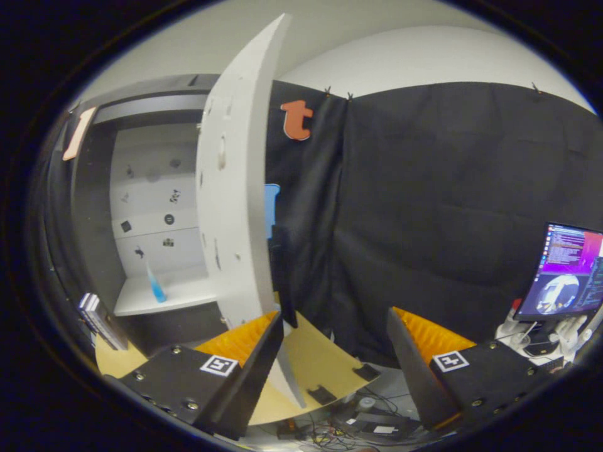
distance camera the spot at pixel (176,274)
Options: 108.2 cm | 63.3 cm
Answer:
63.3 cm
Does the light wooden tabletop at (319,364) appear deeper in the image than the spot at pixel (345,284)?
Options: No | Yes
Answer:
No
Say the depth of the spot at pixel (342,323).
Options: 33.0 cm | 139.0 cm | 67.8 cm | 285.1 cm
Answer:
139.0 cm
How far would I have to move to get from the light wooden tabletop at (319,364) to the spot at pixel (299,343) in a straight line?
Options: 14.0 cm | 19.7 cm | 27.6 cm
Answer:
14.0 cm
